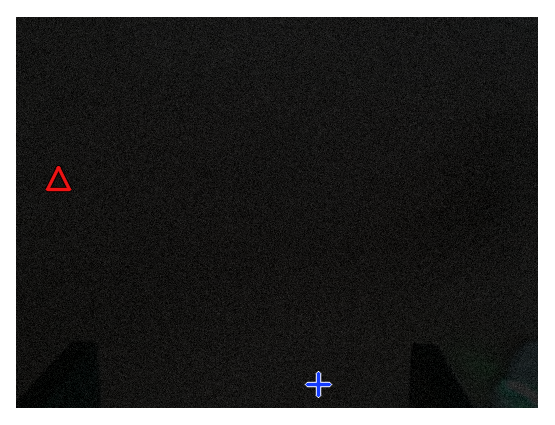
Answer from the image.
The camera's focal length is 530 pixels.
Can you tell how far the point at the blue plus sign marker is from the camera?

Measured from the camera, the point at the blue plus sign marker is 0.798 metres away.

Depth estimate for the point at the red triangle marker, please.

The depth at the point at the red triangle marker is 0.544 metres.

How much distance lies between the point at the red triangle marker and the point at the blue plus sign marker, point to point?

The distance of the point at the red triangle marker from the point at the blue plus sign marker is about 0.480 metres.

